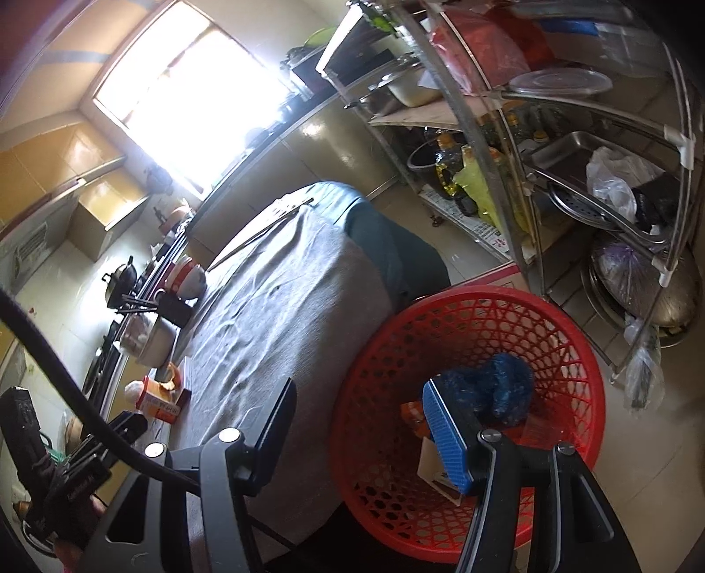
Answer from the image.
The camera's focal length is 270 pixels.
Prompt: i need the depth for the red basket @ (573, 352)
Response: About 0.16 m

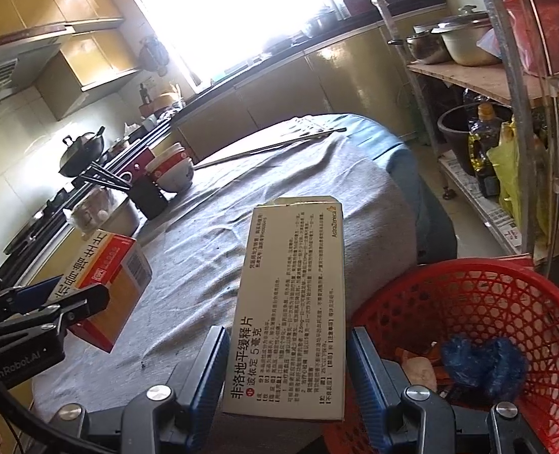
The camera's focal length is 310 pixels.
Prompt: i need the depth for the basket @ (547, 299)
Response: About 0.20 m

